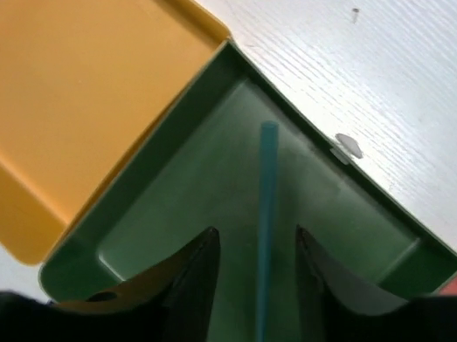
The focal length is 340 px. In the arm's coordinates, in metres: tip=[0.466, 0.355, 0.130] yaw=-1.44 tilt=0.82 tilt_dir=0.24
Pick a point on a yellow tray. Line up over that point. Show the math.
Yellow tray: pixel (93, 57)
Spot straight below the gripper: (278, 207)
Offset right in the image ≈ -0.142 m
Offset up in the image ≈ 0.112 m
Image right, in the arm's axes = (cos(yaw), sin(yaw)) = (cos(-1.44), sin(-1.44)) = (0.130, -0.991)
Image up, in the arm's axes = (-sin(yaw), cos(yaw)) = (0.991, 0.130)
Move = offset right × image right + offset up × image up = -0.142 × (0.130, -0.991) + 0.112 × (0.991, 0.130) = (0.093, 0.155) m
Target = tip + move = (0.466, 0.355) + (0.093, 0.155) = (0.559, 0.510) m
Distance to move = √(0.093² + 0.155²) = 0.181 m
Lined up to begin with (within 0.02 m)? 0.181 ≥ 0.02, so no
